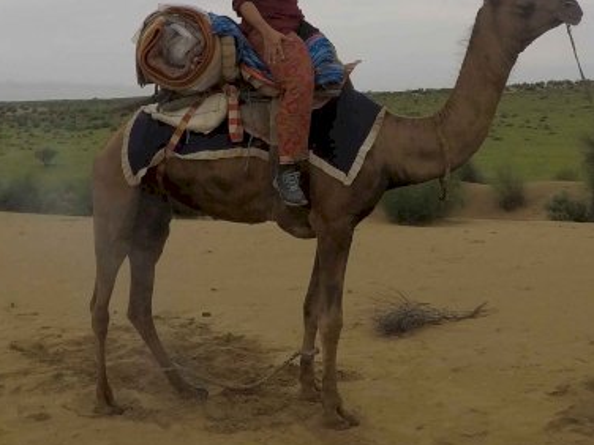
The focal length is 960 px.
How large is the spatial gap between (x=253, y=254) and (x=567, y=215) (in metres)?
7.72

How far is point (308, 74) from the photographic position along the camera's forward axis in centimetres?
609

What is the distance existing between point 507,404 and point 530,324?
224 centimetres

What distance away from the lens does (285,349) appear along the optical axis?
8689 mm

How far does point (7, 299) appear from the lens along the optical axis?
10.9 m

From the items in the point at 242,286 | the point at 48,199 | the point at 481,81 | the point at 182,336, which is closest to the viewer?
the point at 481,81

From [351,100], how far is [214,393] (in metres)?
2.53

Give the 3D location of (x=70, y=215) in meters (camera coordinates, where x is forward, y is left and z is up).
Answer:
(20.55, 4.81, 0.17)

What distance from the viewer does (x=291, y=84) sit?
6.07 metres

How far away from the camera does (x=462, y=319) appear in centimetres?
928

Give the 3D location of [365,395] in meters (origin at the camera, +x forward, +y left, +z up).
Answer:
(7.27, -0.51, -1.28)

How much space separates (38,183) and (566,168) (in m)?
14.7

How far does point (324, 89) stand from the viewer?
6282mm

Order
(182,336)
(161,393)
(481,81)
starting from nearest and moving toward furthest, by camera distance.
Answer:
(481,81), (161,393), (182,336)

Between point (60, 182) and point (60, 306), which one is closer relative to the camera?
point (60, 306)

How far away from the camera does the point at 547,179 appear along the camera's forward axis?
25.8 meters

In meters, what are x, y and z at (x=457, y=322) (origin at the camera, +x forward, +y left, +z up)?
(9.18, -1.52, -0.94)

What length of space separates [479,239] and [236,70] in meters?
8.01

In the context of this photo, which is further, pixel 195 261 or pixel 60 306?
pixel 195 261

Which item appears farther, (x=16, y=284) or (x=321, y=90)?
(x=16, y=284)

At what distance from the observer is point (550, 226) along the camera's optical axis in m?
14.6

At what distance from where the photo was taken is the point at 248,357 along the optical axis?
8465 millimetres

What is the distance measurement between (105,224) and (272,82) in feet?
5.62
